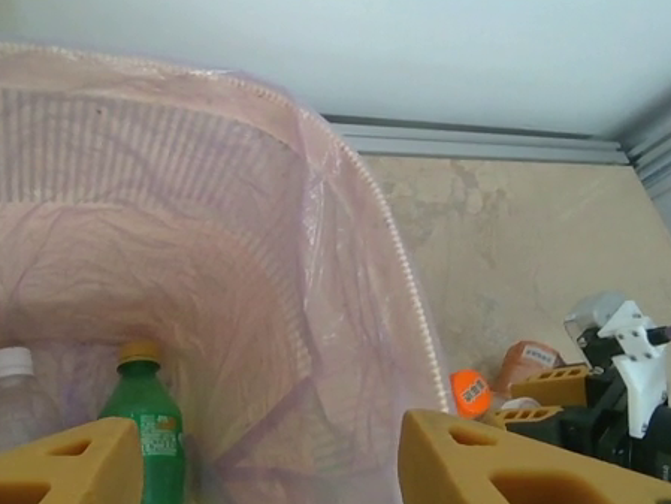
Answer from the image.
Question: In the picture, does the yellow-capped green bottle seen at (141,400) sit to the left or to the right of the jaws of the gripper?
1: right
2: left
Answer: 2

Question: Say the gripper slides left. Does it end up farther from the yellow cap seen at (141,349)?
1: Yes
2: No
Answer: 2

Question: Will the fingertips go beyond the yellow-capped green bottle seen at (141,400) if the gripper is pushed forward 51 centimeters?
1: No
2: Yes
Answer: 2

